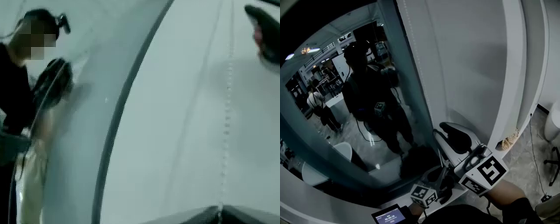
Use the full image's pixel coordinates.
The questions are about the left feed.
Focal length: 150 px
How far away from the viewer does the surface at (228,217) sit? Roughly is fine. About 3in
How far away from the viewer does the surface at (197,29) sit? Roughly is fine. About 13in
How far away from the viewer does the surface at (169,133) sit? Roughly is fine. About 9in
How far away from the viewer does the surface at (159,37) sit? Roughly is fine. About 15in
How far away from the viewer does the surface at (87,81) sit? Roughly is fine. About 20in
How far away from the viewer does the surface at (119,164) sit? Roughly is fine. About 11in
